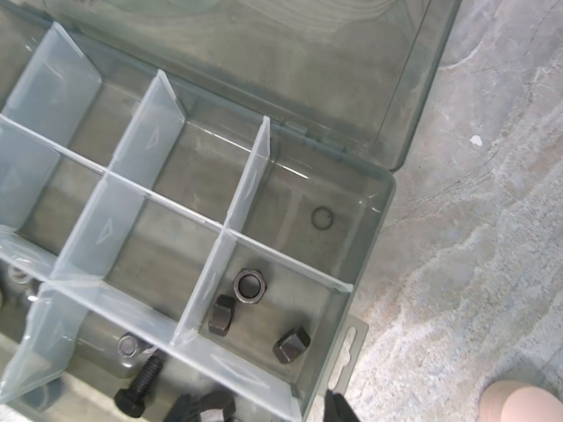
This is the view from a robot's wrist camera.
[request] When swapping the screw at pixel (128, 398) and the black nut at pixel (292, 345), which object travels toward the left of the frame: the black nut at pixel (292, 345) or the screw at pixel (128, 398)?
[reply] the black nut
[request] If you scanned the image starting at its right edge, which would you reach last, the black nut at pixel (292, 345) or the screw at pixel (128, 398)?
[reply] the screw
